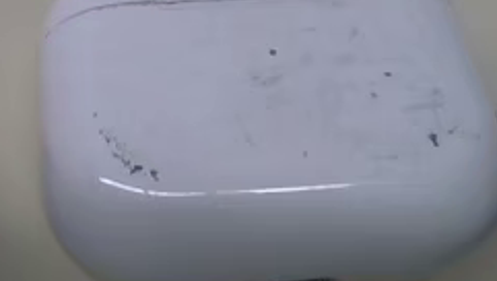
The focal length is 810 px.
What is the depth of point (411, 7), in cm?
9.6
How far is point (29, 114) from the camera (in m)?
0.108
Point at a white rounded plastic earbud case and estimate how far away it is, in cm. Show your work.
Location: (271, 127)
Endpoints: (42, 137), (489, 105)
Size in pixels = sqrt((489 - 42)^2 + (137 - 105)^2) = 448 px
Actual size ≈ 5.0 cm
Depth = focal length * actual size / size in pixels = 810 * 5.0 / 448 = 9.0 cm
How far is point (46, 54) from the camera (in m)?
0.095
